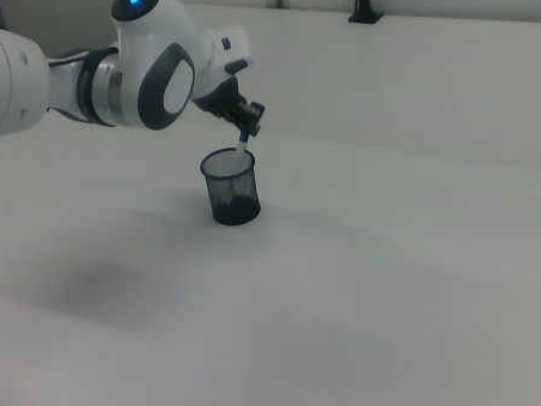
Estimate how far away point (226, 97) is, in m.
1.061
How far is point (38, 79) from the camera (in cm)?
71.6
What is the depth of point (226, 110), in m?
1.103
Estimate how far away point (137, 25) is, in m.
0.887
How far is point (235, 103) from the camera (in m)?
1.081
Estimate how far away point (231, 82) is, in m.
1.060
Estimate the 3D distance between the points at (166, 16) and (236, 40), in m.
0.136
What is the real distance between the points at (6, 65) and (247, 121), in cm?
51.1
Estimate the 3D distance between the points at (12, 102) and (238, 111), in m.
0.453
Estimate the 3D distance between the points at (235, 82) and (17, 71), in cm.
42.9
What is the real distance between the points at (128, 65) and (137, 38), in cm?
3.4
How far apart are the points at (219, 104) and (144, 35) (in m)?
0.204
